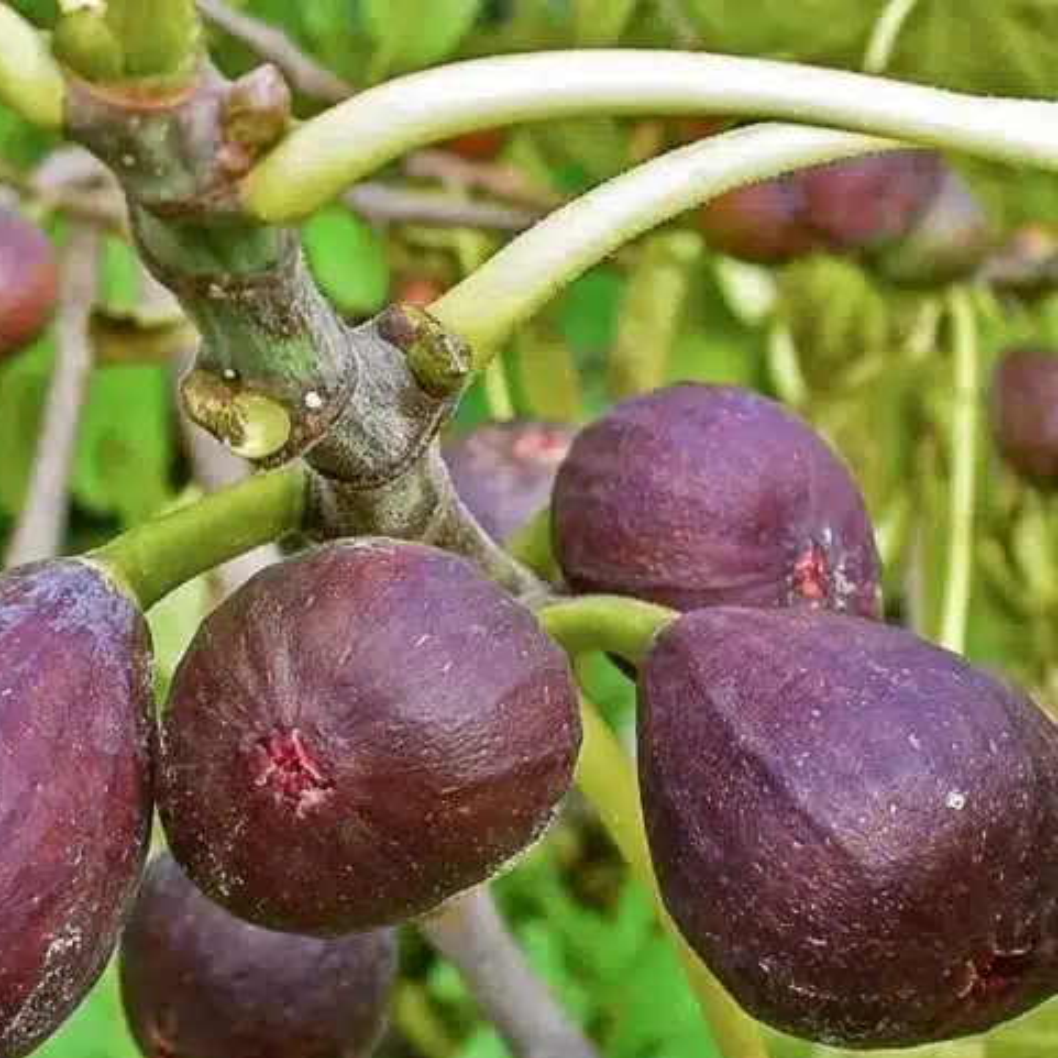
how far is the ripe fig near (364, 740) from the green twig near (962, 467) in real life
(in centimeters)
about 35.0 centimeters

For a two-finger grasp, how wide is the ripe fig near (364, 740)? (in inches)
about 1.8 inches

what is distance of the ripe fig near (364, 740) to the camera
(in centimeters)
about 36.2 centimeters

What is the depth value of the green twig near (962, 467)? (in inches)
about 27.1 inches

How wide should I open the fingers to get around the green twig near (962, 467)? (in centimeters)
about 0.4 centimeters

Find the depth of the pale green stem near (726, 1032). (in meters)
about 0.417 meters

